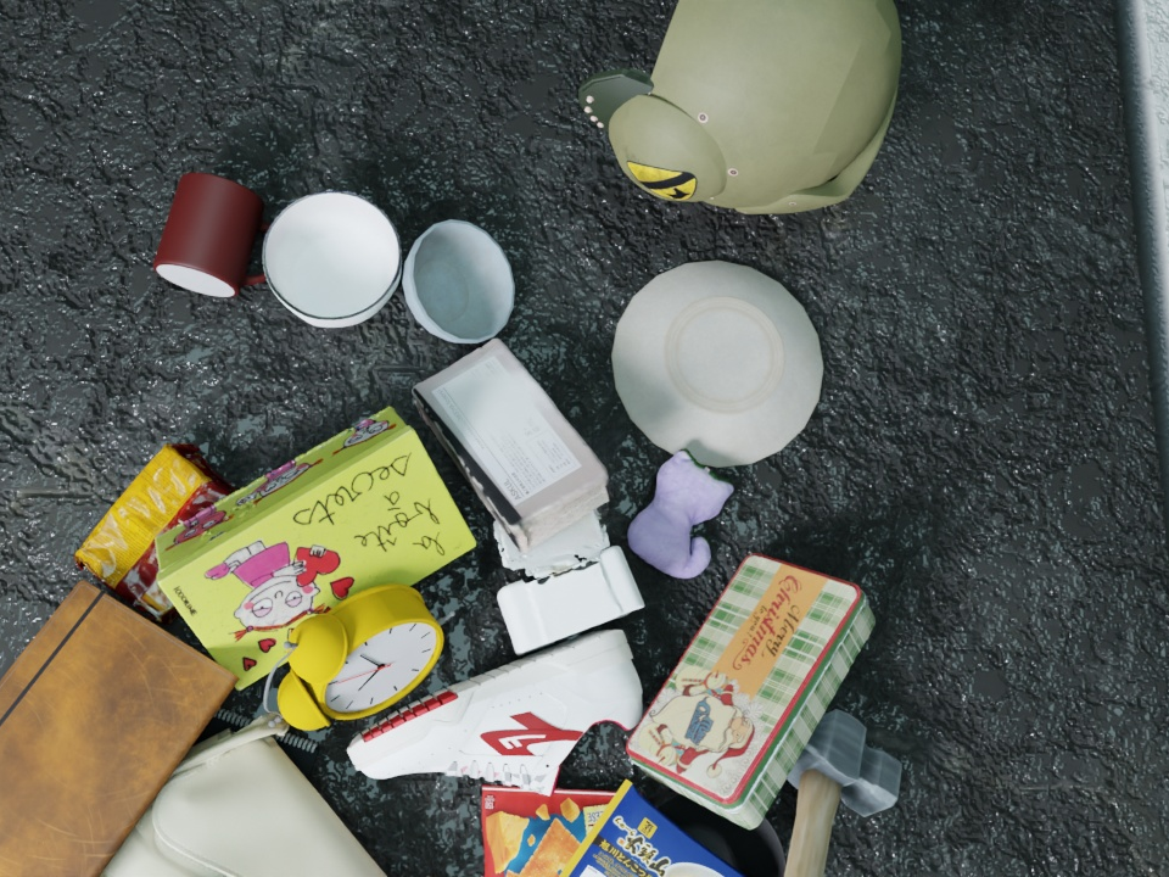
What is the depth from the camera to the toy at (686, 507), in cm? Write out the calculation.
Opposite edges: (707, 469), (655, 569)
True span across the line of sight ≈ 9.5 cm
Apparent span = sqrt((707 - 655)^2 + (569 - 469)^2) = 113 px
Focal length ≈ 1120 px
Distance from the camera = focal length * true span / apparent span = 1120 * 9.5 / 113 = 94.2 cm
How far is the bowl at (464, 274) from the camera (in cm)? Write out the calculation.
Opposite edges: (457, 219), (457, 344)
True span across the line of sight ≈ 10.7 cm
Apparent span = 344 - 219 = 125 px
Distance from the camera = focal length * true span / apparent span = 1120 * 10.7 / 125 = 95.9 cm
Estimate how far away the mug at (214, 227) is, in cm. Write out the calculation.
Opposite edges: (207, 173), (207, 296)
True span across the line of sight ≈ 10.5 cm
Apparent span = 296 - 173 = 123 px
Distance from the camera = focal length * true span / apparent span = 1120 * 10.5 / 123 = 95.6 cm
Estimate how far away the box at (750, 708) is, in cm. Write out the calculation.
Opposite edges: (816, 573), (684, 796)
True span across the line of sight ≈ 20.3 cm
Apparent span = sqrt((816 - 684)^2 + (796 - 573)^2) = 259 px
Distance from the camera = focal length * true span / apparent span = 1120 * 20.3 / 259 = 87.8 cm
